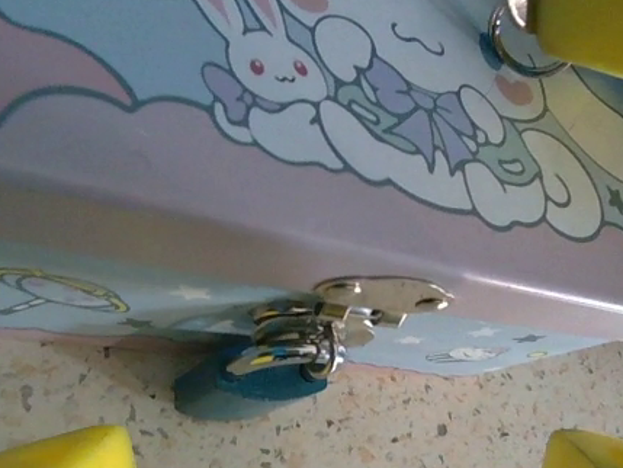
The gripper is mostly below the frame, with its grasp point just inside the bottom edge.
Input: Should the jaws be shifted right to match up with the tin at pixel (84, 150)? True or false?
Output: False.
